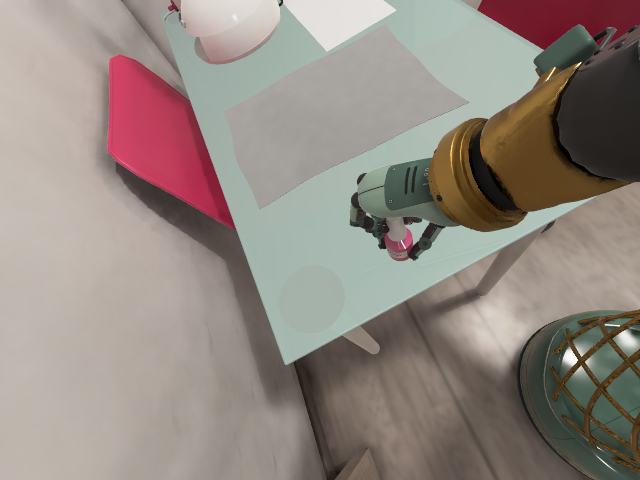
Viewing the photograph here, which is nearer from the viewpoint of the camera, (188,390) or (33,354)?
(33,354)

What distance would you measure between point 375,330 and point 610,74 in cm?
99.3

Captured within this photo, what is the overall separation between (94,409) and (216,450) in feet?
0.75

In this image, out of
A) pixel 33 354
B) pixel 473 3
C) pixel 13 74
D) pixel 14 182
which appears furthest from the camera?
pixel 473 3

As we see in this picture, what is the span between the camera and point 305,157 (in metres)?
0.47

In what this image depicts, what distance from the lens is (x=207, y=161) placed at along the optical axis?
0.81m

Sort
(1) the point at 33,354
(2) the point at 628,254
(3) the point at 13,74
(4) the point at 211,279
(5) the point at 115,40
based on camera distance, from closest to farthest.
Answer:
(1) the point at 33,354
(3) the point at 13,74
(4) the point at 211,279
(5) the point at 115,40
(2) the point at 628,254

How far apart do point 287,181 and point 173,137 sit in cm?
41.8

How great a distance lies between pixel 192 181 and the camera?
0.67 m

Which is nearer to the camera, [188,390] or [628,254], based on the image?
[188,390]

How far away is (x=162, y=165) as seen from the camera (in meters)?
0.60

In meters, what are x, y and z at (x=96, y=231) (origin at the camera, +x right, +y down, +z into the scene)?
(-0.334, -0.013, 0.445)

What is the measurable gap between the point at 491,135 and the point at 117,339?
47.2cm

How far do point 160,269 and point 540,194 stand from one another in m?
0.57

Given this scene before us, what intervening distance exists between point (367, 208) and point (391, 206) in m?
0.02

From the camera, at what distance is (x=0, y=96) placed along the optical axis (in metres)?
0.39

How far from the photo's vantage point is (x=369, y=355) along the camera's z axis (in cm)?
99.2

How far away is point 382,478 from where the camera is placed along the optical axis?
2.788ft

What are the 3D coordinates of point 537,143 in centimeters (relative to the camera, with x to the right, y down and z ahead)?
(9.7, -4.3, 13.3)

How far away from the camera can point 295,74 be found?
1.845 feet

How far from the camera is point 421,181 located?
19.7cm

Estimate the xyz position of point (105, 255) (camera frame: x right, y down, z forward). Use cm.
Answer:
(-31.7, 2.3, 44.2)

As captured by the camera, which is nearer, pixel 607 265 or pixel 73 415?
pixel 73 415
